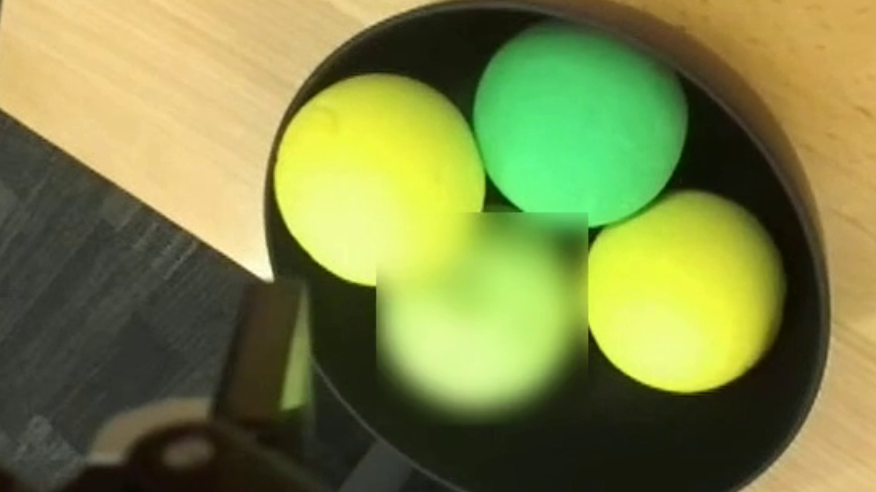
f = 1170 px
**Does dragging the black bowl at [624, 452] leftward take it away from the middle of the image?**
No.

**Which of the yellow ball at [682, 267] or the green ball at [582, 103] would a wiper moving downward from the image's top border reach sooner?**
The green ball.

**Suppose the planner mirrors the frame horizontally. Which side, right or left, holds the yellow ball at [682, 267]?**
Left.

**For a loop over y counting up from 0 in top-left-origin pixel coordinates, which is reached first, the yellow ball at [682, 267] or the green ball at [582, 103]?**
The green ball.

